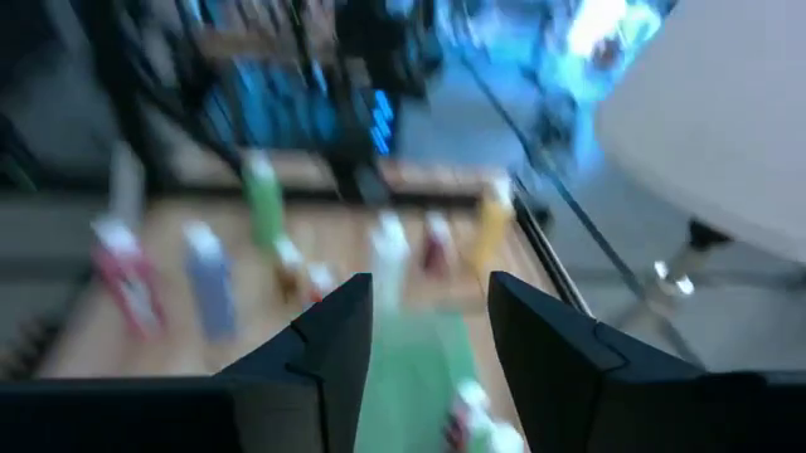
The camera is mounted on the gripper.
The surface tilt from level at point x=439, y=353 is 1 degree.
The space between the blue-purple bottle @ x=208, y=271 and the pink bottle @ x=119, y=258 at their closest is 1.8 in.
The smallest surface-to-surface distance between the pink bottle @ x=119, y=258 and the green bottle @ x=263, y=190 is 6.9 in.
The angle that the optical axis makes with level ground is 39 degrees.
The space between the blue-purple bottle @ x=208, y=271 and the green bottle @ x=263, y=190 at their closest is 5.9 in.
